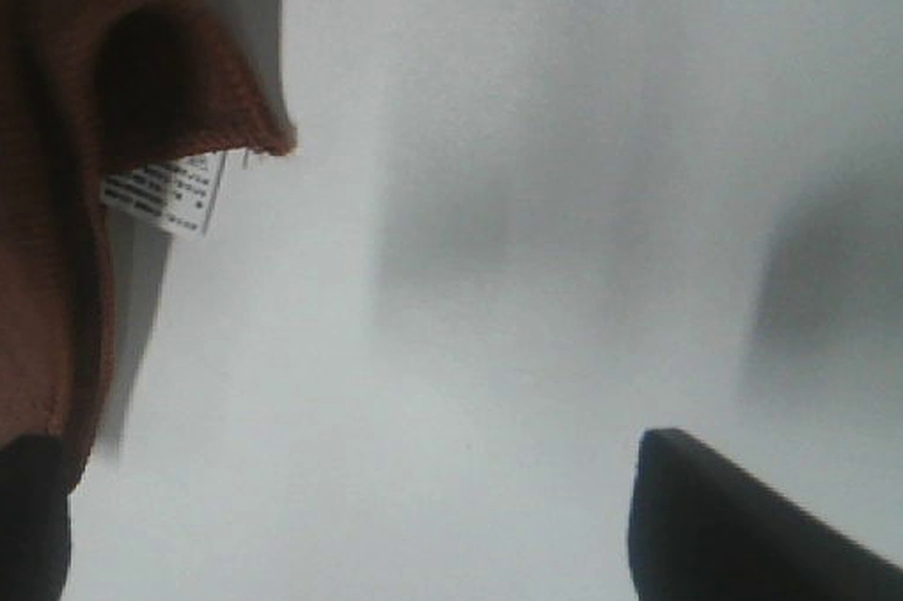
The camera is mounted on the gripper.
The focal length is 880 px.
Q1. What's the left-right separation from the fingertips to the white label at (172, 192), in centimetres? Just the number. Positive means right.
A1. -3.5

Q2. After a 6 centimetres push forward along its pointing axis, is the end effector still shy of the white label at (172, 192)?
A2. yep

